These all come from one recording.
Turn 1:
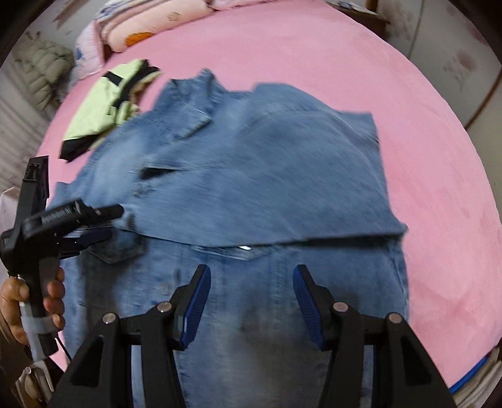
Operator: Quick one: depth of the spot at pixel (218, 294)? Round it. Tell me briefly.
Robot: The spot at pixel (218, 294) sits 0.19 m from the camera.
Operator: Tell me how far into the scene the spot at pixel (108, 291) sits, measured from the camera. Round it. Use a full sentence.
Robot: The range from the camera to the spot at pixel (108, 291) is 0.20 m.
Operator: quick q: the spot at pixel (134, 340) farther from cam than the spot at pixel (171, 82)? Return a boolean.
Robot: false
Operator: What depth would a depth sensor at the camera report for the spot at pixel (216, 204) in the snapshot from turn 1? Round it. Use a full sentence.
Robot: The distance from the camera to the spot at pixel (216, 204) in the snapshot from turn 1 is 0.23 m.
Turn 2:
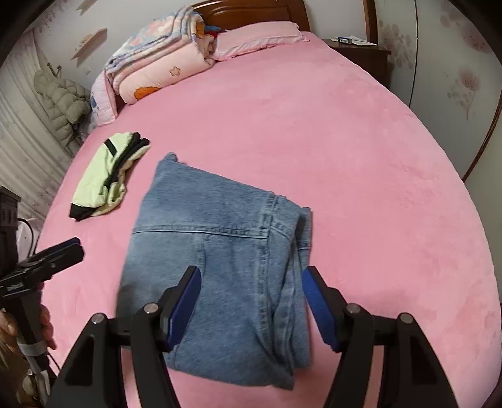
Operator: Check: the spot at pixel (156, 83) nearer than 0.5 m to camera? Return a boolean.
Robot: false
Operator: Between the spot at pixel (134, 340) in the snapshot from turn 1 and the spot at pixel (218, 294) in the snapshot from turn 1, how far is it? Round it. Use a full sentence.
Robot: The actual distance between the spot at pixel (218, 294) in the snapshot from turn 1 and the spot at pixel (134, 340) in the snapshot from turn 1 is close to 0.14 m.
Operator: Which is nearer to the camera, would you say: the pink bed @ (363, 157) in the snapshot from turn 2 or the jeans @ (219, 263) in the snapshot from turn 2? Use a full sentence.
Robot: Weighing the pink bed @ (363, 157) in the snapshot from turn 2 against the jeans @ (219, 263) in the snapshot from turn 2 for camera distance, the nearer is the jeans.
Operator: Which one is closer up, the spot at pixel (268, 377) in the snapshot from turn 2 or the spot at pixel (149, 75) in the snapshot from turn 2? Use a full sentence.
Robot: Comparing how far the spot at pixel (268, 377) in the snapshot from turn 2 and the spot at pixel (149, 75) in the snapshot from turn 2 are from the camera, the nearer is the spot at pixel (268, 377) in the snapshot from turn 2.
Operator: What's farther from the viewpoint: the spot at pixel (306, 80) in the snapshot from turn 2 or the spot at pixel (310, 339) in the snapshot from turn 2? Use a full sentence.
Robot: Depth comparison of the spot at pixel (306, 80) in the snapshot from turn 2 and the spot at pixel (310, 339) in the snapshot from turn 2: the farther is the spot at pixel (306, 80) in the snapshot from turn 2.
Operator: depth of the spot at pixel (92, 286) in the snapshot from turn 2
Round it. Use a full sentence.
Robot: The spot at pixel (92, 286) in the snapshot from turn 2 has a depth from the camera of 0.30 m.
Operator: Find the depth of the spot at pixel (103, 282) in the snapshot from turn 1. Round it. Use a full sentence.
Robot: In camera coordinates, the spot at pixel (103, 282) in the snapshot from turn 1 has a depth of 0.21 m.
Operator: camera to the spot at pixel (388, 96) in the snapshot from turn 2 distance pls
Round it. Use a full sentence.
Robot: Looking through the camera, the spot at pixel (388, 96) in the snapshot from turn 2 is about 0.41 m away.
